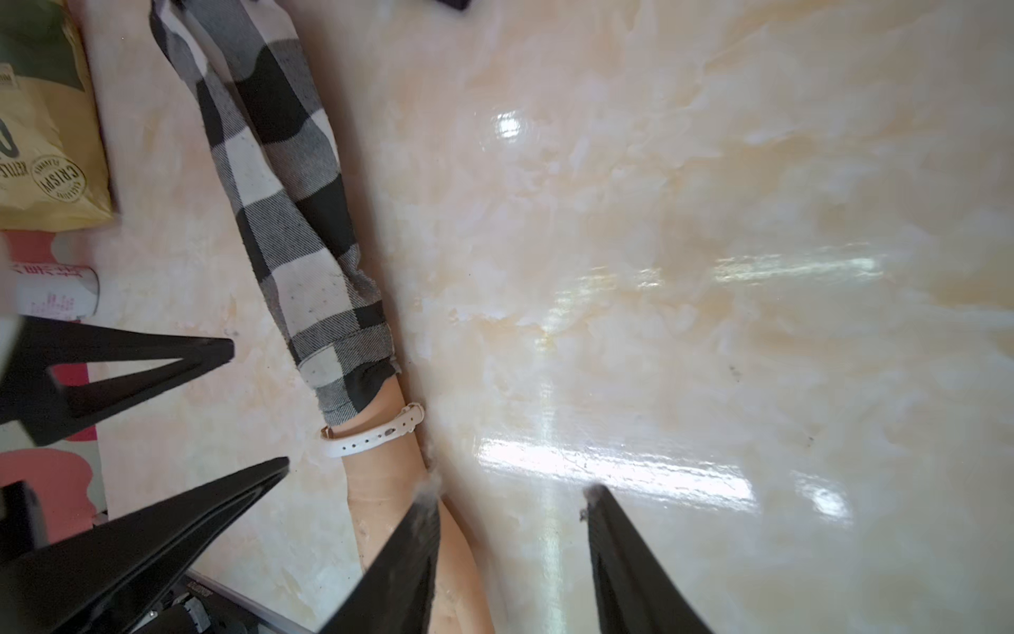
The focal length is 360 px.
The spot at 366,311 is 25 millimetres above the work surface.
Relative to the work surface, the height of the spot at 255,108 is 42 millimetres.
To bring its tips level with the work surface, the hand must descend 102 millimetres.
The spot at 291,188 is 35 millimetres above the work surface.
